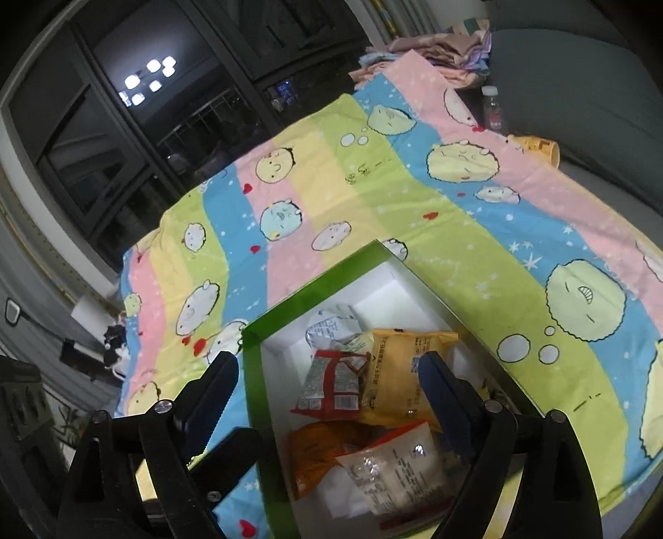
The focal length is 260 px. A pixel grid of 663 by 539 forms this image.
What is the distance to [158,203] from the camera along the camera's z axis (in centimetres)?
105.0

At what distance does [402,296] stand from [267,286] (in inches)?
10.32

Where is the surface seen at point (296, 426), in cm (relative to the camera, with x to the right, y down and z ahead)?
(-3.6, 15.6, 24.7)

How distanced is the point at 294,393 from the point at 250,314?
20.1 centimetres

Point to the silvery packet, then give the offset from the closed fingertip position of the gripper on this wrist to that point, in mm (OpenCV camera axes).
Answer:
(331,327), offset (1, 10, 142)

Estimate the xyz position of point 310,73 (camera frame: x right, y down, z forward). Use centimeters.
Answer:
(-9.6, -103.6, 94.2)

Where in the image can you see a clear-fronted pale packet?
(394,468)

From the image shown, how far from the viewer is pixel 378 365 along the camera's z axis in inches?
8.03

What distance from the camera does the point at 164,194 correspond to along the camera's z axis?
1.03 meters

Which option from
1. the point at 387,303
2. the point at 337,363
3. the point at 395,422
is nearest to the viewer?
the point at 395,422

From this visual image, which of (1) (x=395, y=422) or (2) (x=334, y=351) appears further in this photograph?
(2) (x=334, y=351)

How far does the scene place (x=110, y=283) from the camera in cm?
105.2

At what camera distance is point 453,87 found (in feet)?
1.33

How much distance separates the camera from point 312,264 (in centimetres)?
43.8

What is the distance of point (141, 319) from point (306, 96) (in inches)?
47.28

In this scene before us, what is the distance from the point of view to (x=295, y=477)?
0.546 ft

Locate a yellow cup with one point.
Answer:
[538, 149]

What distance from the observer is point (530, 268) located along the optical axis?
235 millimetres

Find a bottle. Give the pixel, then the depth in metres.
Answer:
(492, 108), 0.391 metres

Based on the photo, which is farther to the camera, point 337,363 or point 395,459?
point 337,363

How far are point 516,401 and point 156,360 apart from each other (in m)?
0.68
